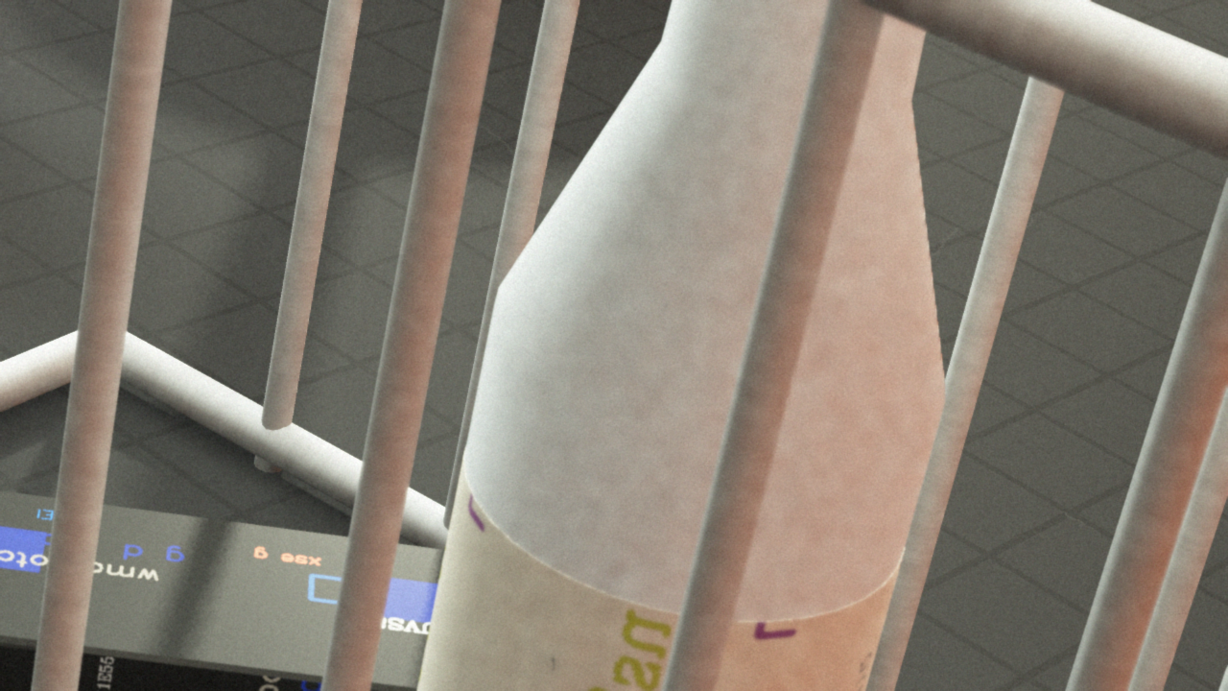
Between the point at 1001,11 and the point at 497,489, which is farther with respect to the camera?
the point at 497,489

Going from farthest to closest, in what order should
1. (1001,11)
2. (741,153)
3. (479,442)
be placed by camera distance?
(479,442)
(741,153)
(1001,11)

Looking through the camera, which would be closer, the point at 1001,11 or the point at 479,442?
the point at 1001,11

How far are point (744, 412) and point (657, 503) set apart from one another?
0.05m

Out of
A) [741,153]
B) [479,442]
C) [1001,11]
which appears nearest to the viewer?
[1001,11]

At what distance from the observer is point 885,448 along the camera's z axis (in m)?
0.39

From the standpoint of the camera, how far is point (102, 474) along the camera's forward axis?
1.339ft

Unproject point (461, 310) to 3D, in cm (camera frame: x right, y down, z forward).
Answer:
(-3.4, -0.8, 70.3)

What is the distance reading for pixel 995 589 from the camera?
64.2cm

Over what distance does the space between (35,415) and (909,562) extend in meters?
0.19

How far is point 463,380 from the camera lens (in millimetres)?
676

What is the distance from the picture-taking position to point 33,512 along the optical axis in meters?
0.53

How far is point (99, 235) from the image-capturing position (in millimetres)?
391

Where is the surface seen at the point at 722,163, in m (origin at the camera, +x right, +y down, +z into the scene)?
(0.013, -0.022, 0.381)

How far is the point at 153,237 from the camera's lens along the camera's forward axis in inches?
27.78

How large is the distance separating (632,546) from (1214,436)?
0.14 metres

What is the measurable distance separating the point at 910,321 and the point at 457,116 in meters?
0.07

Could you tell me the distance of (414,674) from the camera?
20.02 inches

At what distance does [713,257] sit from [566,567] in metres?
0.05

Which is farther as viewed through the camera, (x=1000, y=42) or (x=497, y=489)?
(x=497, y=489)

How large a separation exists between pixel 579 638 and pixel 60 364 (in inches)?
10.11

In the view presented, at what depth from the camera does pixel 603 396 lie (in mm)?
387

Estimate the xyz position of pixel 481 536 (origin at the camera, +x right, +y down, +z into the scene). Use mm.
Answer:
(-17, 25, 409)
